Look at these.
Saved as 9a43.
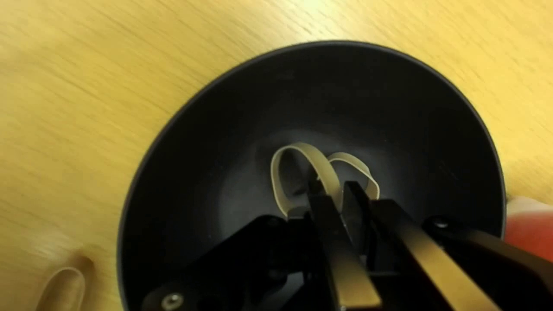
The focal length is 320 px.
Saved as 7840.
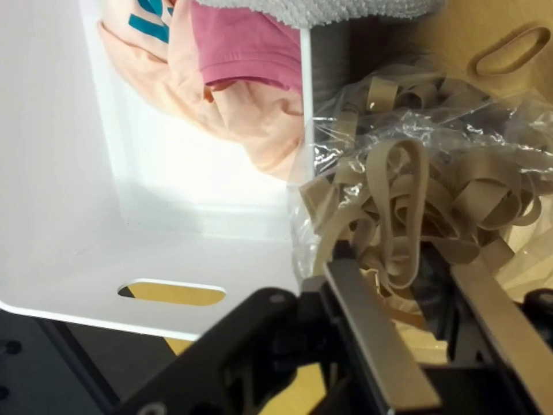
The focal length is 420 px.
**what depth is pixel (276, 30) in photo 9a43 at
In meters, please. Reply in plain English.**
Pixel (276, 30) in photo 9a43 has a depth from the camera of 0.175 m.

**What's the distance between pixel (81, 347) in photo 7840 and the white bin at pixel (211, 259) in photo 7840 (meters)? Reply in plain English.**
Pixel (81, 347) in photo 7840 and the white bin at pixel (211, 259) in photo 7840 are 1.790 m apart.

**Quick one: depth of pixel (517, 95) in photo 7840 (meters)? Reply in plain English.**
Measured from the camera, pixel (517, 95) in photo 7840 is 0.326 m away.

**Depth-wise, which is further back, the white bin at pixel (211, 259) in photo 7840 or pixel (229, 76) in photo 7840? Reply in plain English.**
Comparing pixel (229, 76) in photo 7840 and the white bin at pixel (211, 259) in photo 7840, the more distant object is the white bin at pixel (211, 259) in photo 7840.

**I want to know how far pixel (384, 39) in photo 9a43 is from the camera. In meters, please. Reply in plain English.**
The depth at pixel (384, 39) in photo 9a43 is 0.189 m.

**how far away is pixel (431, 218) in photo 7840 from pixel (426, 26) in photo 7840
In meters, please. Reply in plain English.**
As the crow flies, pixel (426, 26) in photo 7840 to pixel (431, 218) in photo 7840 is 0.236 m.

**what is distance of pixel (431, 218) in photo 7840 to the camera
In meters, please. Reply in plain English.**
The camera sees pixel (431, 218) in photo 7840 at a depth of 0.164 m.

